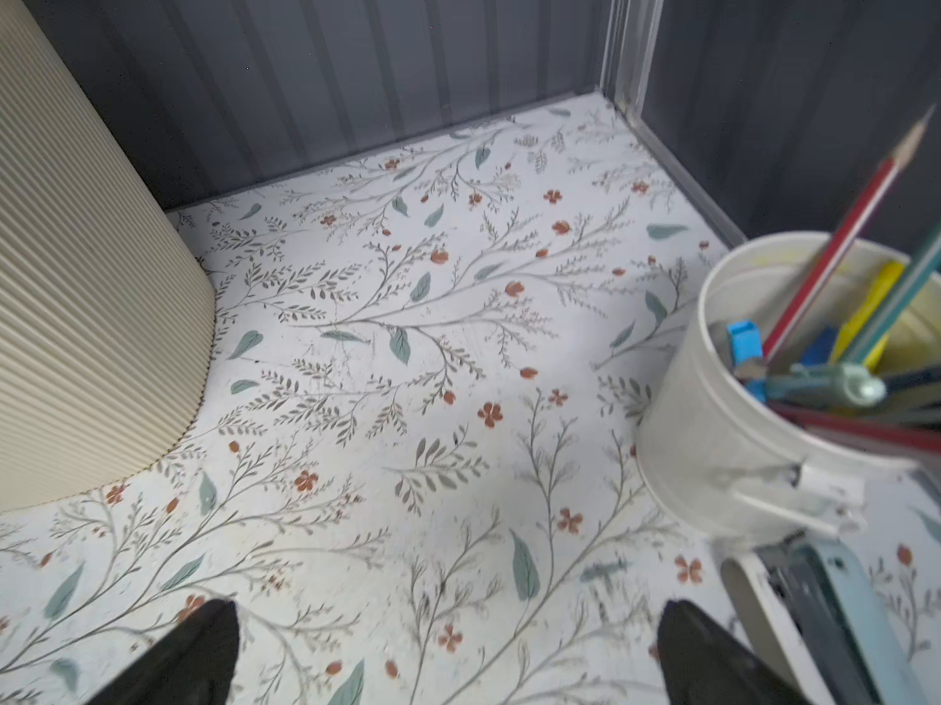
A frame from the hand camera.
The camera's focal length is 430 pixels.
What is the separation between the fingertips and the stapler @ [837, 616]?
Options: 4 inches | 8 inches | 2 inches | 1 inch
Answer: 8 inches
